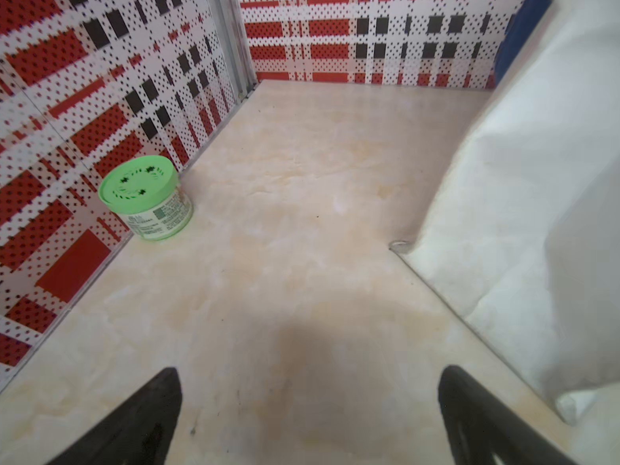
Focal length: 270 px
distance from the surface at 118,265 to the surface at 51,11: 22.7cm.
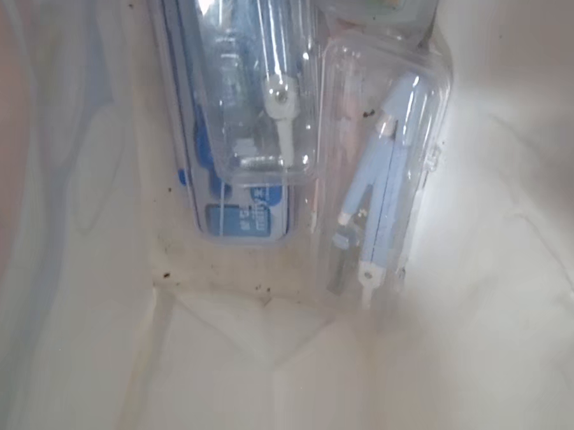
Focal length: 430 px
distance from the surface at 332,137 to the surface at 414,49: 4.8cm.
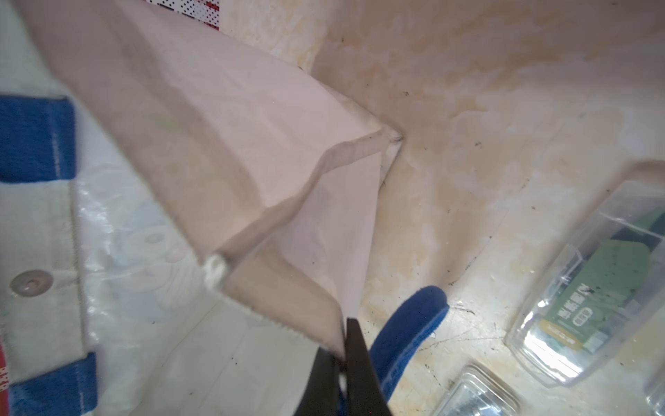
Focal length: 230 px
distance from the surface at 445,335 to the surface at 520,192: 13.5cm.
